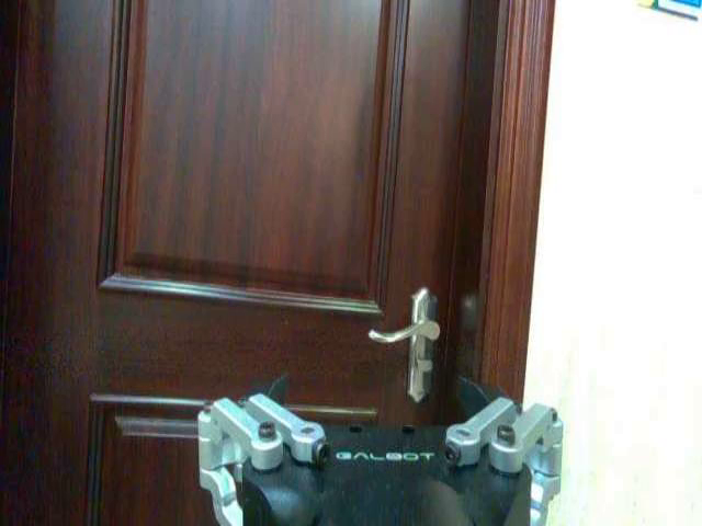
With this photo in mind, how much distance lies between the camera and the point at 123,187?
0.53 meters

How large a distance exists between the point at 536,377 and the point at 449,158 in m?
0.30

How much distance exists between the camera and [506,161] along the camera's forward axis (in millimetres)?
514

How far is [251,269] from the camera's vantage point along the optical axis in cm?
55.8

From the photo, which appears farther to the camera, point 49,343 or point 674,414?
point 674,414

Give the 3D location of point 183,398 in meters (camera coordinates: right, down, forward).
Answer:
(-0.261, 0.154, 0.535)

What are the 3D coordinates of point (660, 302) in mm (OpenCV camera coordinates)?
(485, 50, 567)

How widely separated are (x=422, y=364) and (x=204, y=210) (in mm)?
387

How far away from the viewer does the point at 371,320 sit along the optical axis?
1.911 feet

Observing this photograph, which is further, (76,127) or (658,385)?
(658,385)

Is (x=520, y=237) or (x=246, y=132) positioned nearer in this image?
(x=520, y=237)

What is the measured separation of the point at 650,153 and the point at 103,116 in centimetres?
83.9

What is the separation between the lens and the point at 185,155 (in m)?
0.54

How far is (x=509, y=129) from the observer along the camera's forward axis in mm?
515

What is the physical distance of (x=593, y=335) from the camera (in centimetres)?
54.9

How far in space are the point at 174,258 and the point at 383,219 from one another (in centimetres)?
32.8

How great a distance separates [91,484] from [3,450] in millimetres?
118

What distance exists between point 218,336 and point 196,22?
1.184 feet

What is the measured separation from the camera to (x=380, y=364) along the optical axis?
583 millimetres

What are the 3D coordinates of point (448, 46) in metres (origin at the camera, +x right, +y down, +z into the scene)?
(0.156, -0.275, 0.608)

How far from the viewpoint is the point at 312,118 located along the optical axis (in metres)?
0.57
